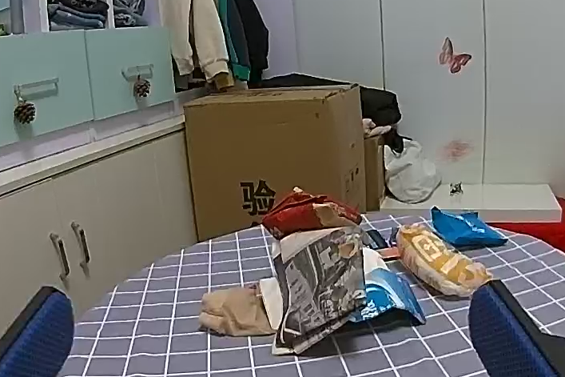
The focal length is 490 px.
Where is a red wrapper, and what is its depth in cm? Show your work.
Pixel: (310, 210)
Endpoints: (262, 218), (342, 202)
Span in pixels = √((342 − 262)² + (218 − 202)²) = 82 px
Physical span ≈ 8.7 cm
Depth = focal length × physical span ÷ span in pixels = 490 × 8.7 ÷ 82 = 52.0 cm
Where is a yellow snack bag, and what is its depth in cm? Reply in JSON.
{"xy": [442, 268], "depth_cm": 47.5}
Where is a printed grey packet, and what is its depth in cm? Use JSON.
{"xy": [318, 288], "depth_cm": 43.5}
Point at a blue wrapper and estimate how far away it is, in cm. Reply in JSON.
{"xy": [466, 228], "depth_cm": 59.3}
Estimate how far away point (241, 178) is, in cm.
136.7
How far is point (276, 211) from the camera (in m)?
0.518
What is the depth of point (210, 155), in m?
1.389
